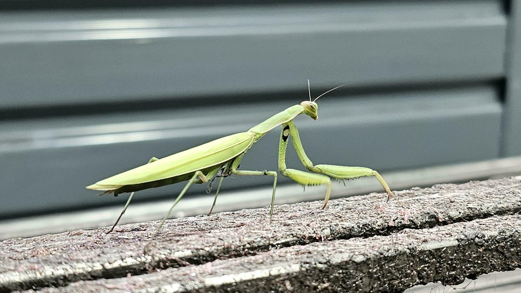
How far is the praying mantis located at (229, 163) from me, looking through this camera (centimetres)? Number only.
19.7
How long is the praying mantis located at (229, 163) (centimetres)? Number only.
8.0
